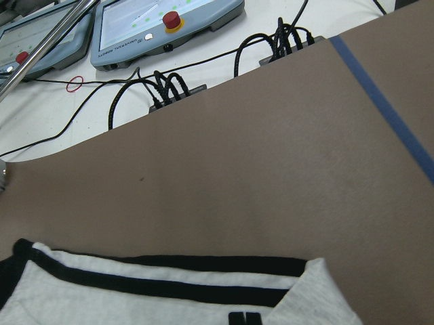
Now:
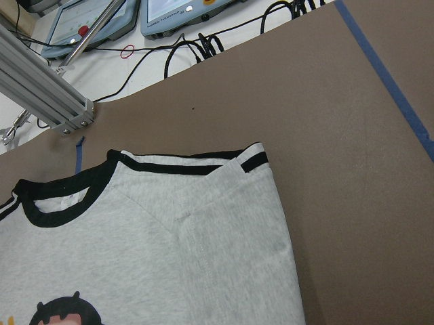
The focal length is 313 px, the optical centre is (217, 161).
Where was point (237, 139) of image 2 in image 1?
[203, 234]
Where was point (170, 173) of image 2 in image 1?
[102, 287]
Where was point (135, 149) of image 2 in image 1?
[56, 239]
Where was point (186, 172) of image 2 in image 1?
[126, 287]
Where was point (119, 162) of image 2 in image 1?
[30, 262]
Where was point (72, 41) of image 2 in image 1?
[9, 69]
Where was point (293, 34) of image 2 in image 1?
[278, 79]
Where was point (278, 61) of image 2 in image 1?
[259, 117]
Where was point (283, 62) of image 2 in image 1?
[266, 119]
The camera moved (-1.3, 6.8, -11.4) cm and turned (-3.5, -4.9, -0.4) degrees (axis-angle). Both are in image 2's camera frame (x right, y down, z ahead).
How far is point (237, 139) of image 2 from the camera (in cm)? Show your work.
Same point in image 1: (203, 234)
Lens distortion: small
With the camera's turn undone = (203, 234) rotated by (3.5, 4.9, 0.4) degrees = (229, 214)
Shift in y = 214 - 139 = 75 px
Pixels from centre = 214 - 161 = 53 px
Depth = (focal length × move down - pixels from centre × move ahead) / shift = (313 × 6.8 - 53 × (-11.4)) / 75 = (2128.4 - (-604.2)) / 75 = 2732.6 / 75 = 36.4 cm
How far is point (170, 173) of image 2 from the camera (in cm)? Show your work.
Same point in image 1: (102, 287)
Lens distortion: small
With the camera's turn undone = (102, 287) rotated by (3.5, 4.9, 0.4) degrees = (133, 262)
Shift in y = 262 - 173 = 89 px
Pixels from centre = 262 - 161 = 101 px
Depth = (focal length × move down - pixels from centre × move ahead) / shift = (313 × 6.8 - 101 × (-11.4)) / 89 = (2128.4 - (-1151.4)) / 89 = 3279.8 / 89 = 36.9 cm
